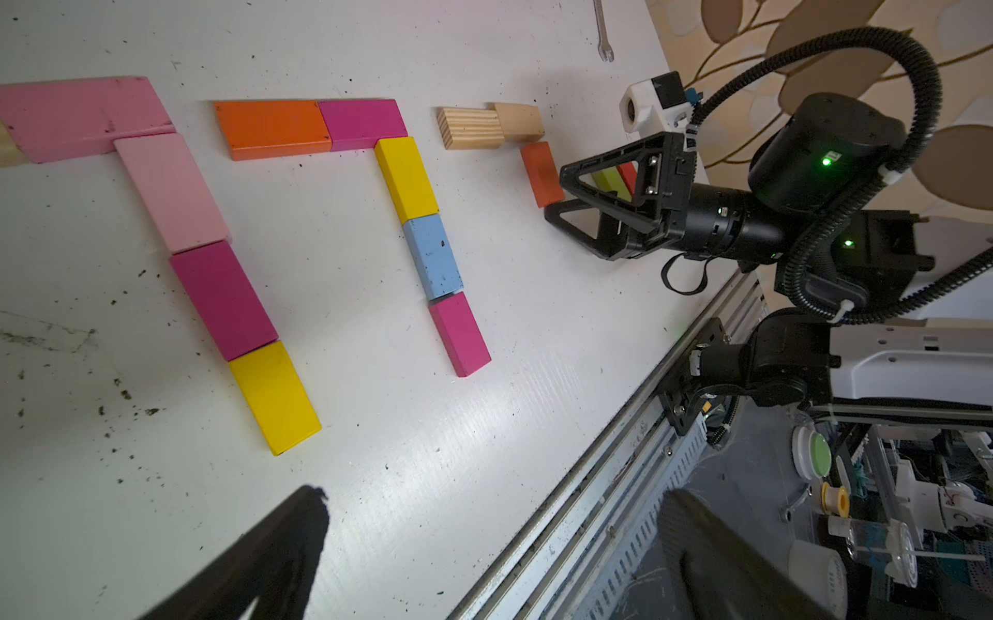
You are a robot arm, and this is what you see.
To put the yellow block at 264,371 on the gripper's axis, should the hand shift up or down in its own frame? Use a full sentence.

For pointing at the yellow block at 264,371, the required vertical shift in the gripper's frame is down.

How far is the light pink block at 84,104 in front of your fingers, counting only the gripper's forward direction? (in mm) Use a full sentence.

The along-axis distance from the fingertips to the light pink block at 84,104 works out to 140 millimeters.

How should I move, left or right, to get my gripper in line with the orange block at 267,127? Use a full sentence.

The lateral correction needed for the orange block at 267,127 is to the left.

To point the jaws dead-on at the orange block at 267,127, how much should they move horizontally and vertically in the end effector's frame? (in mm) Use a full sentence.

To center the orange block at 267,127 on the tool axis, the gripper moves 145 millimeters left and 85 millimeters up.

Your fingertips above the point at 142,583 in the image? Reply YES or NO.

YES.

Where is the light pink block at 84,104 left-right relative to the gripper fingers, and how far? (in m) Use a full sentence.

I need to move sideways to line up with the light pink block at 84,104, and the move is 0.209 meters left.

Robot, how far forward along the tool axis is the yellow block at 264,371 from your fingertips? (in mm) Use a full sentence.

In the pointing direction, the distance still to close between the jaws and the yellow block at 264,371 is 103 millimeters.

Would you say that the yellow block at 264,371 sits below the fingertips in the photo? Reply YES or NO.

NO.

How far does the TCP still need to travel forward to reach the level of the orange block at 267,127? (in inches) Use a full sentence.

For the fingertips to be even with the orange block at 267,127, the arm must advance 7.3 inches.

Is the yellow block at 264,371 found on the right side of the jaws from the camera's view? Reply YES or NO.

NO

